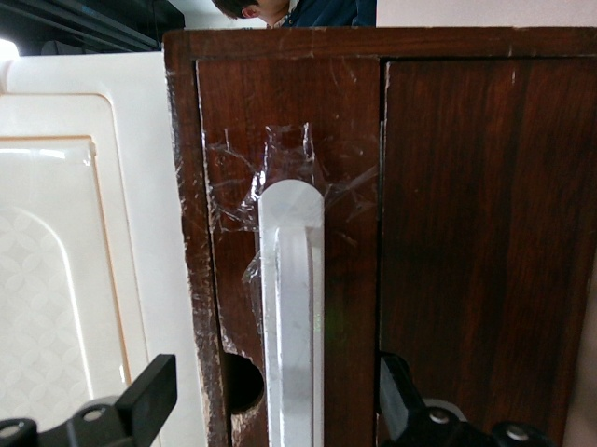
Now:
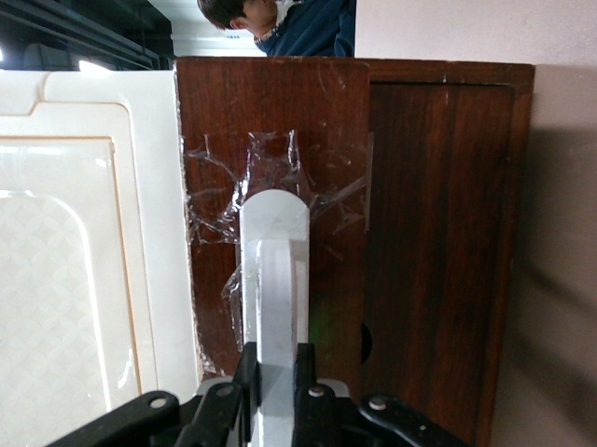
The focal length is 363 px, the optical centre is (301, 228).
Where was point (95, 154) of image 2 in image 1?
[73, 157]
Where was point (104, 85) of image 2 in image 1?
[80, 71]
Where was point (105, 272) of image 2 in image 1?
[92, 298]
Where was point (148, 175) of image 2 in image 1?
[137, 182]
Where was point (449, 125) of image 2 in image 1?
[515, 111]
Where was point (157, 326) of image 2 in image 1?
hidden
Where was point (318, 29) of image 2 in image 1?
[334, 14]
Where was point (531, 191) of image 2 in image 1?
out of view
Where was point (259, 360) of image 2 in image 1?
moved
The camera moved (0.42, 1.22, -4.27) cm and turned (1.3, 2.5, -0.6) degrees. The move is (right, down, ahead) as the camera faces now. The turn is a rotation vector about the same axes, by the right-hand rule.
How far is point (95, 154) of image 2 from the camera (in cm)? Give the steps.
Match in image 1: (73, 157)
Lens distortion: small
Without the rotation = (73, 157) rotated by (-1.3, -2.5, 0.6) degrees = (52, 161)
Shift in x = 52 - 95 = -43 px
Pixels from centre = 52 - 301 = -249 px
Depth = (focal length · move right - pixels from centre · move ahead) / shift = (363 · 0.42 - (-249) · (-4.27)) / (-43) = (152.46 - 1063.23) / (-43) = -910.77 / (-43) = 21.2 cm
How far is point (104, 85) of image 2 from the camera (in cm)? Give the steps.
Match in image 1: (80, 71)
Lens distortion: small
Without the rotation = (80, 71) rotated by (-1.3, -2.5, 0.6) degrees = (62, 74)
Shift in x = 62 - 104 = -42 px
Pixels from centre = 62 - 301 = -239 px
Depth = (focal length · move right - pixels from centre · move ahead) / shift = (363 · 0.42 - (-239) · (-4.27)) / (-42) = (152.46 - 1020.53) / (-42) = -868.07 / (-42) = 20.7 cm
